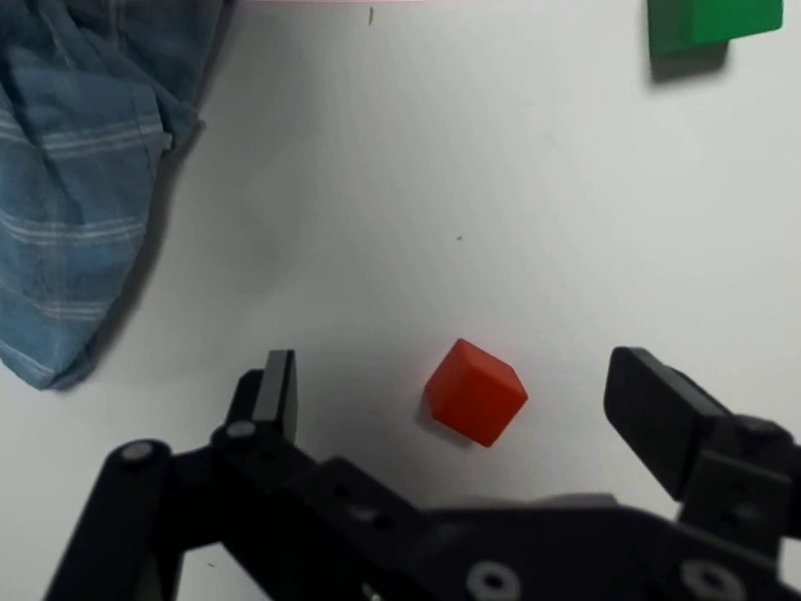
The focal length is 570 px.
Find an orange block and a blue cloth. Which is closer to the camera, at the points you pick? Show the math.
Orange block: pixel (476, 393), depth ≈ 39.5 cm
Blue cloth: pixel (49, 88), depth ≈ 33.3 cm
Depths: 33.3 < 39.5
Closer to the camera: blue cloth
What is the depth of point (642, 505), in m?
0.469
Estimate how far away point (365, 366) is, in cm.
44.6
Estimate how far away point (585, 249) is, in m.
0.410
